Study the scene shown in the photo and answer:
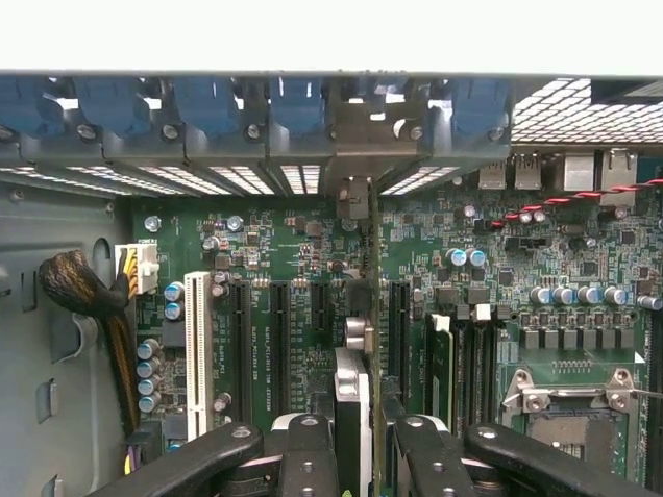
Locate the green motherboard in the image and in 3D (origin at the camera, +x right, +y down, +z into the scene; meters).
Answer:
(260,255), at (-0.037, 0.004, 0.212)

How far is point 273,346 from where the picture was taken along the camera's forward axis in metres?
0.213

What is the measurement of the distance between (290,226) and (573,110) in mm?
132

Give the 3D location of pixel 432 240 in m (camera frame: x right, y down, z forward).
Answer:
(0.053, -0.004, 0.215)

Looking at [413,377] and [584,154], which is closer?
[584,154]

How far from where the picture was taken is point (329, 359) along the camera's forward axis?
215 millimetres

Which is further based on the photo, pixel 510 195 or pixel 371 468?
pixel 510 195

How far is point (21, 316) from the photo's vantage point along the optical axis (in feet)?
0.460

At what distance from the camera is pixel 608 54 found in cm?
6.3

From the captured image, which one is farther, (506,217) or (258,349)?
(258,349)

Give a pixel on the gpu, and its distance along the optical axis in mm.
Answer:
[355, 411], 136 mm

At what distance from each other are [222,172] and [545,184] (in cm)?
16.0

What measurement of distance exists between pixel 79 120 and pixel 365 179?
0.298ft

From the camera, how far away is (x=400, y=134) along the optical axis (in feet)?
0.342

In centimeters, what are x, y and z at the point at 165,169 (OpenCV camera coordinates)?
(-4.9, -2.3, 12.1)

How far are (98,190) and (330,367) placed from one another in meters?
0.138

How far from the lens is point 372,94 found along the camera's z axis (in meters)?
0.101

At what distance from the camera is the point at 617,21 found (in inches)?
2.48

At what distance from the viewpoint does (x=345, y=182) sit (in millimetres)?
160
